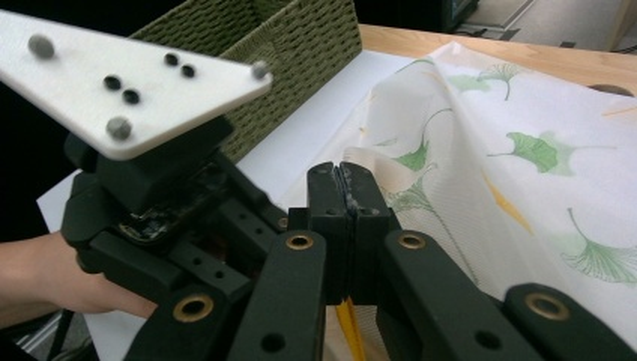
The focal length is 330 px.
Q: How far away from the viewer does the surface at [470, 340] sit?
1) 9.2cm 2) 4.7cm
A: 2
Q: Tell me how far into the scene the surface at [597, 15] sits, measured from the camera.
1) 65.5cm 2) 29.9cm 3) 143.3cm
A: 3
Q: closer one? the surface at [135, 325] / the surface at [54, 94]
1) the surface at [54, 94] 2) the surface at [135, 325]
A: 1
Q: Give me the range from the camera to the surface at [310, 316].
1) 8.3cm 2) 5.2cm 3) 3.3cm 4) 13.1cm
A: 2
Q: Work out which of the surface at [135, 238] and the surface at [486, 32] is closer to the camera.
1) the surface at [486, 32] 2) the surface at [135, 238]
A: 2
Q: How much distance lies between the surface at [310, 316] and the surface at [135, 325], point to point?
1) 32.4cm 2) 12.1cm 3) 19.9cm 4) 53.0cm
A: 1
